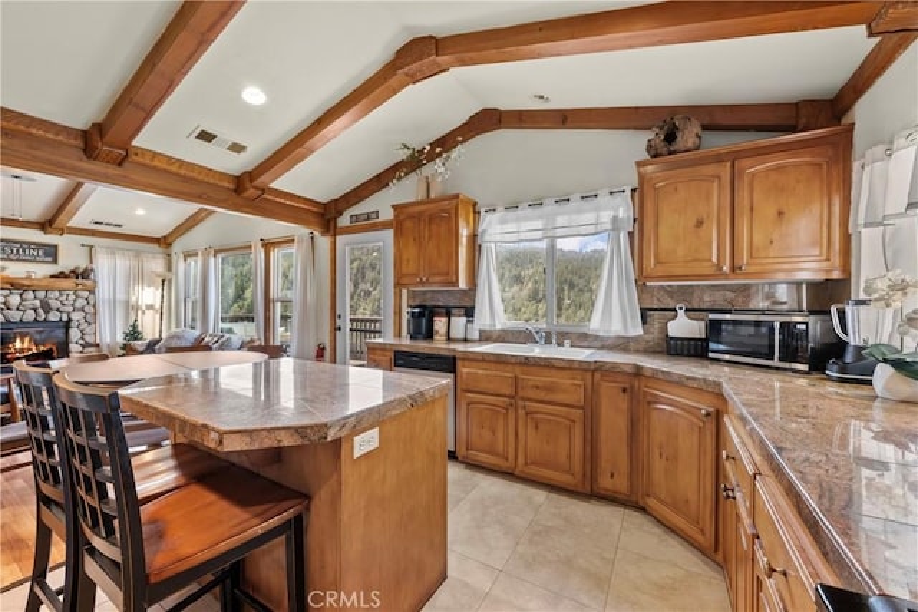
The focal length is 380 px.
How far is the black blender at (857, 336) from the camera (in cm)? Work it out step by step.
Edge pixels: (862, 299), (862, 383)
True span ≈ 33.8 cm
Span in the image = 383 − 299 = 84 px
Depth = focal length × true span / span in the image = 380 × 33.8 / 84 = 152.9 cm
